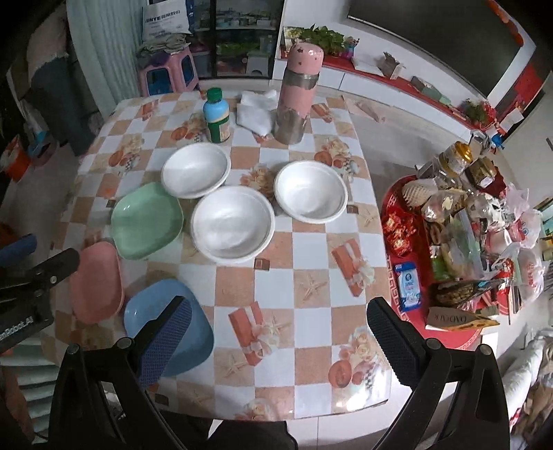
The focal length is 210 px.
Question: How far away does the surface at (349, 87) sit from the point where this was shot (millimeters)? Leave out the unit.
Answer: 1374

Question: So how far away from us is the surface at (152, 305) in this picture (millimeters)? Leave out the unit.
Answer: 288

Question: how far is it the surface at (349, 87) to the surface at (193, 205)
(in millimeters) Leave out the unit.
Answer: 1713

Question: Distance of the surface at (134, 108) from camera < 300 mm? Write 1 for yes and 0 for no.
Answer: 0

